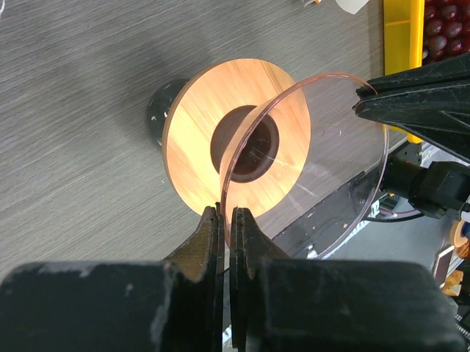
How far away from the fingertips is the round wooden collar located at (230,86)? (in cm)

8.6 centimetres.

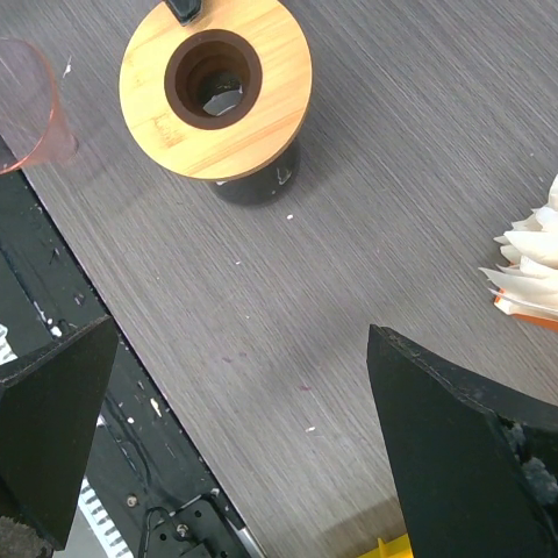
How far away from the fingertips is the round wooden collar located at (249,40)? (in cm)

20.5 centimetres.

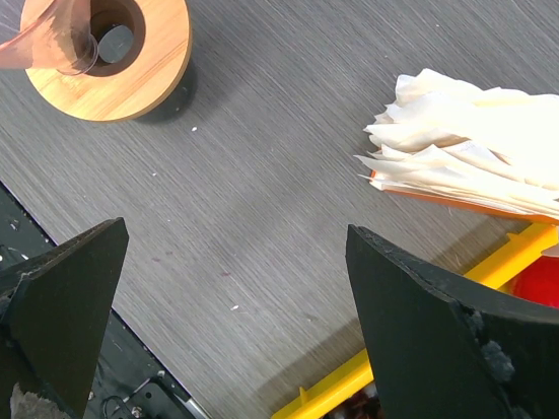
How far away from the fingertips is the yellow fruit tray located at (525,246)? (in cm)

30.3 centimetres.

